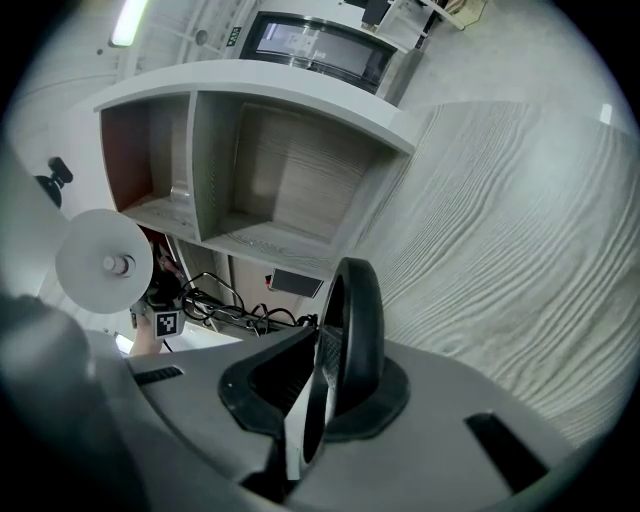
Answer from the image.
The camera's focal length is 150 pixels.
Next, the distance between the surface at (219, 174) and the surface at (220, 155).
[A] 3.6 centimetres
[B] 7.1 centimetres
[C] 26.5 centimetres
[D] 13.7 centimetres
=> A
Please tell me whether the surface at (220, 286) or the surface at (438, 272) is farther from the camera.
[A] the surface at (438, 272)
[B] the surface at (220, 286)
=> B
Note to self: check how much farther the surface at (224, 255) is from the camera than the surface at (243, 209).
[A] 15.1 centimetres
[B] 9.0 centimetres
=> B
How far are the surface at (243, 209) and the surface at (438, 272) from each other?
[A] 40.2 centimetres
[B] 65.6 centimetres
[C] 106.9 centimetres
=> A
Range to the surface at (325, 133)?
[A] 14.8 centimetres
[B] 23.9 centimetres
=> B
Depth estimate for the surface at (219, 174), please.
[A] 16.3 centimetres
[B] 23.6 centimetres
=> B
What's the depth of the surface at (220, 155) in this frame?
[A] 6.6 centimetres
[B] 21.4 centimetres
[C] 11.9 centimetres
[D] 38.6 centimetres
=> B
